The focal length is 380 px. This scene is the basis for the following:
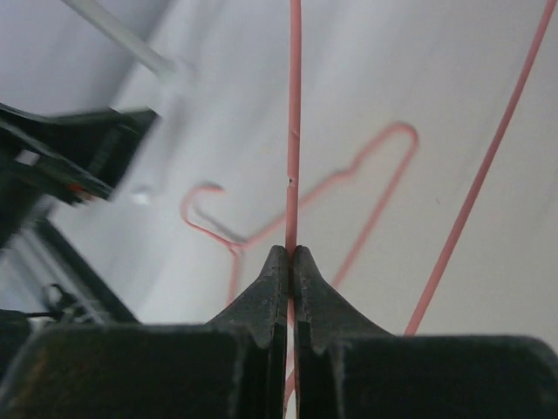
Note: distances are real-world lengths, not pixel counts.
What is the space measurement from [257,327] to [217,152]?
423 millimetres

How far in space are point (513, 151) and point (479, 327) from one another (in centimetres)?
15.2

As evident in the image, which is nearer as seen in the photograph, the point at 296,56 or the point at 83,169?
the point at 83,169

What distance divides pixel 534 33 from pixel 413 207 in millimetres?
191

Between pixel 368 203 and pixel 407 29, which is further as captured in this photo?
pixel 407 29

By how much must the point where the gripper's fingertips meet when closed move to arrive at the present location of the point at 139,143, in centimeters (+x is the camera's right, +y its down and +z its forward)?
(-12.1, -7.1, 16.6)

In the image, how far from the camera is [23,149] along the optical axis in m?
0.27

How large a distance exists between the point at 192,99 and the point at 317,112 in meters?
0.20

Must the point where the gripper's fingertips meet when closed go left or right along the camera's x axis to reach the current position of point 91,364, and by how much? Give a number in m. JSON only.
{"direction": "left", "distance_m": 0.021}

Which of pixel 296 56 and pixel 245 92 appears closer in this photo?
pixel 296 56

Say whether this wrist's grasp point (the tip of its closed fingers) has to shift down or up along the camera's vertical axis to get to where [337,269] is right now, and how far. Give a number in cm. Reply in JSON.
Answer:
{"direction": "down", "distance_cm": 4.1}

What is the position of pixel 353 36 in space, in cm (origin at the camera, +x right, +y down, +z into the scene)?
(8.5, -19.7, 42.3)

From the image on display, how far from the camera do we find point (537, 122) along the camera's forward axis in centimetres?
31.0

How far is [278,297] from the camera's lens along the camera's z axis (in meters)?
0.09

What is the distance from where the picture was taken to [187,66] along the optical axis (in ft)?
1.72

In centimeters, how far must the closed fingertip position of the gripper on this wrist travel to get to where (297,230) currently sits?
24.8

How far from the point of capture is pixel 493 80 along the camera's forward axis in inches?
13.21

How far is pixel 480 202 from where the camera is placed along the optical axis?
1.039ft

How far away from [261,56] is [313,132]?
14.2 centimetres

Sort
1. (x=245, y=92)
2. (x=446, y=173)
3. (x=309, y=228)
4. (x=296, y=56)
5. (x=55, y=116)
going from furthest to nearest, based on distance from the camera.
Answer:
(x=245, y=92)
(x=296, y=56)
(x=309, y=228)
(x=446, y=173)
(x=55, y=116)

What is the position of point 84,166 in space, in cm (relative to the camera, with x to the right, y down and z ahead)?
(-14.7, -3.2, 28.9)

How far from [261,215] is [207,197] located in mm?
84

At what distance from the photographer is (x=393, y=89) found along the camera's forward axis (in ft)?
1.26

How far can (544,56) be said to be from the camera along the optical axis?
0.32 metres

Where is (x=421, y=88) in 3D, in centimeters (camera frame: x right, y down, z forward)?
(14.2, -12.1, 36.8)

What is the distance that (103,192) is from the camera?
0.30 meters

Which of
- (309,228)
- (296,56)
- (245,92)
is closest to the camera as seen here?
(309,228)
